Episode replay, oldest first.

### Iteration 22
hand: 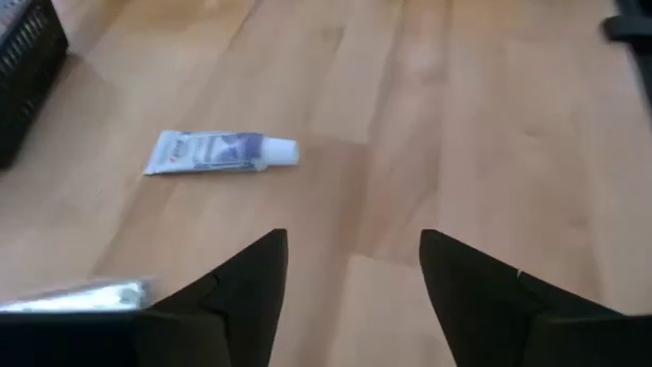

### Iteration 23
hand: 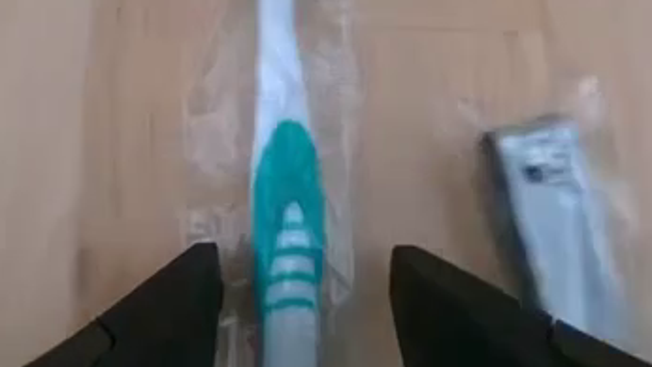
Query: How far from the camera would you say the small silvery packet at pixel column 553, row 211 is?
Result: 10.8cm
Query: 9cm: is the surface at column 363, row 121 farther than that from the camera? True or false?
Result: true
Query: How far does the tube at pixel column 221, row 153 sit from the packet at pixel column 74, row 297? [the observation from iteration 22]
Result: 10.7cm
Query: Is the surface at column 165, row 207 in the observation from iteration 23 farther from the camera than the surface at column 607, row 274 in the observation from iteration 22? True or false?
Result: false
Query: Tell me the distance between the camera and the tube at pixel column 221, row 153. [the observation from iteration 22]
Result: 21.2cm
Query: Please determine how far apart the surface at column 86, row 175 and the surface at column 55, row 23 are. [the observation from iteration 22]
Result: 13.6cm
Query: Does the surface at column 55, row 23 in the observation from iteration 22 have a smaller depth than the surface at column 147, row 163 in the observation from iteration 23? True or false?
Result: false
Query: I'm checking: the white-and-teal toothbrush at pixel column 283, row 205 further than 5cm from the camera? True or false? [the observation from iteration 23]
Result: true
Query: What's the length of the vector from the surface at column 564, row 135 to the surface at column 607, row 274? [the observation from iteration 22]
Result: 10.1cm
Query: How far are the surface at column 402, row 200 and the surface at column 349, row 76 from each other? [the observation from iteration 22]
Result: 11.5cm
